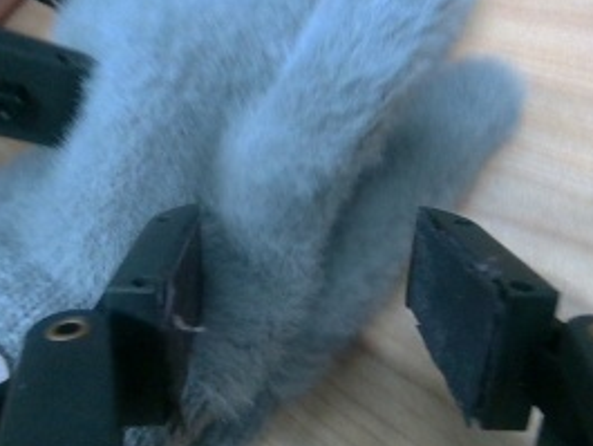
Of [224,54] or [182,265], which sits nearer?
[182,265]

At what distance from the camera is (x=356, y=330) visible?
0.395 feet

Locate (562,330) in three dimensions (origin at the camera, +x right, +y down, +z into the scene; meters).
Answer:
(0.038, 0.015, 0.072)

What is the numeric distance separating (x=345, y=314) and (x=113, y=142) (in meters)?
0.069

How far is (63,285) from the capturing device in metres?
0.121

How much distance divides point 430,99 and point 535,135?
0.112 ft

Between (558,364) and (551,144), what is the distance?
0.327ft

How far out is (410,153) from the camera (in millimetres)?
140

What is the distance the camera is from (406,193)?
0.444 ft

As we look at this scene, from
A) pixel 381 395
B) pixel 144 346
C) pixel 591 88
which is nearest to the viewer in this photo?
pixel 144 346

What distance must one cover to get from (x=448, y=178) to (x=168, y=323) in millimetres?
92

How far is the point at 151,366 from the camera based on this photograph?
7.4 cm

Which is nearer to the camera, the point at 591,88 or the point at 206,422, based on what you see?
the point at 206,422

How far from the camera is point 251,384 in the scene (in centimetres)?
11.2

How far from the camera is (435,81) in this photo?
0.151 metres

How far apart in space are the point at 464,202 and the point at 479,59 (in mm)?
57

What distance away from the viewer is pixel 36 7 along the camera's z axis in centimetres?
24.5

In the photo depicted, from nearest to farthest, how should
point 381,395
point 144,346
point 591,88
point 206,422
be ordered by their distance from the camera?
point 144,346 < point 206,422 < point 381,395 < point 591,88

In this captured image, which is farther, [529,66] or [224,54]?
[529,66]

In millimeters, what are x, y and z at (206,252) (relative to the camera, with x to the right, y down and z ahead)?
(-22, 7, 117)

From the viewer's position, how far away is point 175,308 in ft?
0.256

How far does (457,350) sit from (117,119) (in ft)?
0.275

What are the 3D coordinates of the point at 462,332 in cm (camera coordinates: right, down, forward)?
(2.7, 1.8, 8.3)
